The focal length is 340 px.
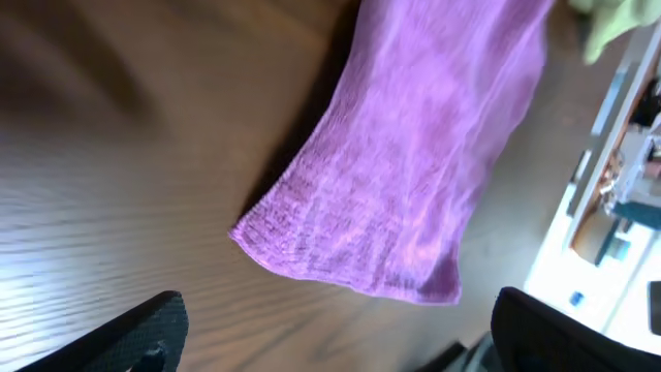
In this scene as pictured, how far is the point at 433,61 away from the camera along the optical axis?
21.9cm

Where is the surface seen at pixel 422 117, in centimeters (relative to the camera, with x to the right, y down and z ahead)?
(6.4, -5.0, 24.3)

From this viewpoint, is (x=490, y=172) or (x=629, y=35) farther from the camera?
(x=629, y=35)

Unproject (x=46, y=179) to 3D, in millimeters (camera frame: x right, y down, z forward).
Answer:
(-100, -3, 116)

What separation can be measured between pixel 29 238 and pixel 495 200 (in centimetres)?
45.7

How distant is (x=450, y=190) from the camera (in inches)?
12.62

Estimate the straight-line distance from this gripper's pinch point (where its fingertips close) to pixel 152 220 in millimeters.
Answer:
96

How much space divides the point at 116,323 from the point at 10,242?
0.258ft

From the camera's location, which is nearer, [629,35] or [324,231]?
[324,231]

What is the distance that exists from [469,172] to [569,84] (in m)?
0.282

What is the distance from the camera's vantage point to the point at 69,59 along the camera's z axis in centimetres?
10.9

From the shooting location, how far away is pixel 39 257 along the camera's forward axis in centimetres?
12.3

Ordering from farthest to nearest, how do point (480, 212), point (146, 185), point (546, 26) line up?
point (480, 212) > point (546, 26) > point (146, 185)

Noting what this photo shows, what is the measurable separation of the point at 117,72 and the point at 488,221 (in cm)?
45.0

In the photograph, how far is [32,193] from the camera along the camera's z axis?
115 mm

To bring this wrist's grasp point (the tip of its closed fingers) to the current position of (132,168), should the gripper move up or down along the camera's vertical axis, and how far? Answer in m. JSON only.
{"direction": "up", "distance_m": 0.041}

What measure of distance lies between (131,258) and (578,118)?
0.706 meters

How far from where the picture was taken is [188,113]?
0.140 m

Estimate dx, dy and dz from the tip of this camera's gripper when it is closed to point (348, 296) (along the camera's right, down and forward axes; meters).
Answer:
(0.013, 0.057, 0.184)

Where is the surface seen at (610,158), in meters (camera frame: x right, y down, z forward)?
(0.791, -0.080, 0.947)

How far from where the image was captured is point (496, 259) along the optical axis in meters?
0.553

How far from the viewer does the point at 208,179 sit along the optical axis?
0.157 metres

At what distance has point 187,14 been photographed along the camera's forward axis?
127 millimetres

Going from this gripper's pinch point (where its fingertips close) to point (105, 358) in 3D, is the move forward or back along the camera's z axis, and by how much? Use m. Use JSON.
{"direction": "back", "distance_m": 0.030}

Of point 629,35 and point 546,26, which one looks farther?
point 629,35

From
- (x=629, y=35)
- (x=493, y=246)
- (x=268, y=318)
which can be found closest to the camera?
(x=268, y=318)

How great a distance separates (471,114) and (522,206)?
1.191ft
